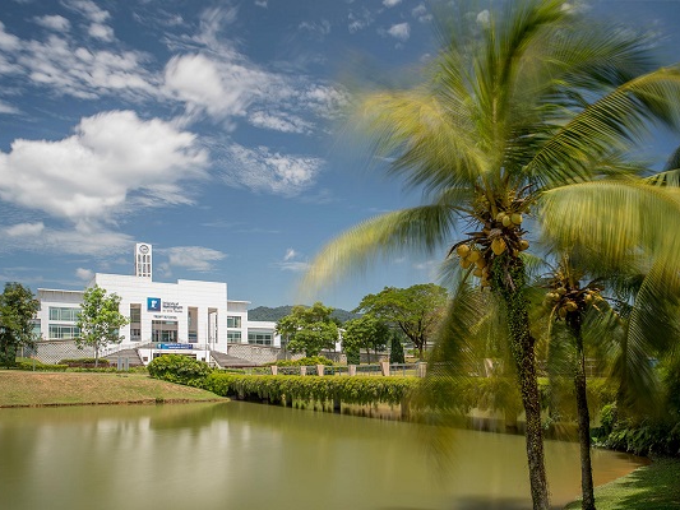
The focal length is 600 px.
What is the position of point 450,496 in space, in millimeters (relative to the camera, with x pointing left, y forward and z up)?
(-1995, 10924, -4351)

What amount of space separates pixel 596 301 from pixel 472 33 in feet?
13.3

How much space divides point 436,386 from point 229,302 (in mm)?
57668

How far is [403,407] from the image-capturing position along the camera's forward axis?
22931 mm

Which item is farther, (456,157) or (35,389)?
(35,389)

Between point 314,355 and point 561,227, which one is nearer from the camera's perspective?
point 561,227

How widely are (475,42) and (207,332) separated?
2134 inches

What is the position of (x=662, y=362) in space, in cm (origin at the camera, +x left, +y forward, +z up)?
(-440, 835, -147)

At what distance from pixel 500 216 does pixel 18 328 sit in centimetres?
3917

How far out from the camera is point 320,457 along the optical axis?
50.6 feet

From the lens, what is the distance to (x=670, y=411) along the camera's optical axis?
24.9 ft

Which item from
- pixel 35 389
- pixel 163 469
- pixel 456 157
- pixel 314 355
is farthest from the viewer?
pixel 314 355

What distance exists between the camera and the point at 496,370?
8.39 metres

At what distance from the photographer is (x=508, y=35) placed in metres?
5.92

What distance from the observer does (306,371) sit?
30981 millimetres

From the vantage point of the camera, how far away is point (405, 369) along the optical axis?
91.0 ft

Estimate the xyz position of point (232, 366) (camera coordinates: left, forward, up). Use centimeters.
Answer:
(908, 5093, -946)

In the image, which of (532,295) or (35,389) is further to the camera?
(35,389)

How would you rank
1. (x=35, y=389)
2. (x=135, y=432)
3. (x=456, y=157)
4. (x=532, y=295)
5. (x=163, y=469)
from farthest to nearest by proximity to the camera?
(x=35, y=389) → (x=135, y=432) → (x=163, y=469) → (x=532, y=295) → (x=456, y=157)

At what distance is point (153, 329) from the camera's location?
54724mm

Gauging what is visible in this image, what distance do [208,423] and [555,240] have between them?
19.3m

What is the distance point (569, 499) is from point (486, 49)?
814cm

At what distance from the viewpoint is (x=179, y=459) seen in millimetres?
15124
